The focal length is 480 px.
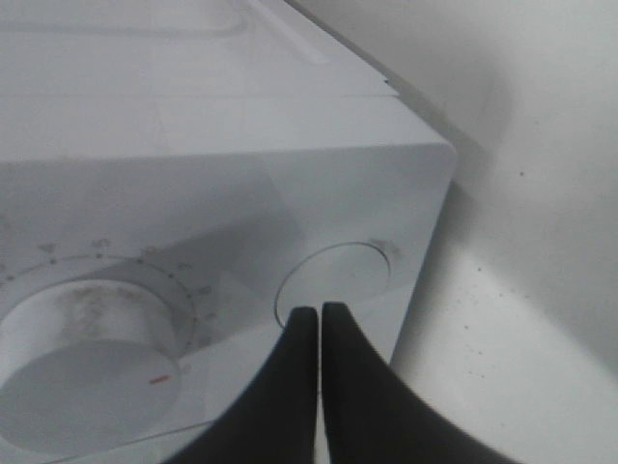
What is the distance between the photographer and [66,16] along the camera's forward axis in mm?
149

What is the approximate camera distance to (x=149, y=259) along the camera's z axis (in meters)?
0.10

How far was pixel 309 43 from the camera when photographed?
0.573 feet

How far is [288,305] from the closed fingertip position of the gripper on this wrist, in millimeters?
23

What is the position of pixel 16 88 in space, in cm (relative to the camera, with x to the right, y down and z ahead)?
(-6.3, -2.7, 10.4)

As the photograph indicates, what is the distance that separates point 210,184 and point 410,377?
12.4cm

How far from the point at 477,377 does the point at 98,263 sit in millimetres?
116

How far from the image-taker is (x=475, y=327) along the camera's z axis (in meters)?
0.15

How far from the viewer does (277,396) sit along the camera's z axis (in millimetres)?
78

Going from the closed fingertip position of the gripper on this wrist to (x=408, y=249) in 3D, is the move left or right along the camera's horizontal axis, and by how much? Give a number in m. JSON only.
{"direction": "right", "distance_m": 0.023}

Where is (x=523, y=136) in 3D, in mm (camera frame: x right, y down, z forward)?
(56, -20, 127)

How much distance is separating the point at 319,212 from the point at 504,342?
69mm

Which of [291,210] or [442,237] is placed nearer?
[291,210]

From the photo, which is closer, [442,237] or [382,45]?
[442,237]

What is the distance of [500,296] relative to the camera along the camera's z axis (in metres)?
0.14

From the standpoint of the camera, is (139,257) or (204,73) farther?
(204,73)

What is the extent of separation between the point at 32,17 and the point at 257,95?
0.07 m

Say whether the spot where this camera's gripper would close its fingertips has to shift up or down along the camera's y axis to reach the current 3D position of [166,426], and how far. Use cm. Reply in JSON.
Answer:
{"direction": "down", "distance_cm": 2.1}

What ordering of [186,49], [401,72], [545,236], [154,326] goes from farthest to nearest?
[401,72] > [186,49] > [545,236] > [154,326]

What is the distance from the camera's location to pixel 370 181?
4.62 inches

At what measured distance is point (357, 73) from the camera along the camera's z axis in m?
0.15

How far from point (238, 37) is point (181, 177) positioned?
0.09m

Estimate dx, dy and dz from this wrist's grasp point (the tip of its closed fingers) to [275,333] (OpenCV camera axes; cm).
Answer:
(-1.4, -0.6, 1.8)

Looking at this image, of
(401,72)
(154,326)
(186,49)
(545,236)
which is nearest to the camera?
(154,326)

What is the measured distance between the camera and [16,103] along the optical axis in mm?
99

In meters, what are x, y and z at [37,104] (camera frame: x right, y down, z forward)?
(-0.056, -0.023, 0.100)

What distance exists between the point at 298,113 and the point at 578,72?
2.57 inches
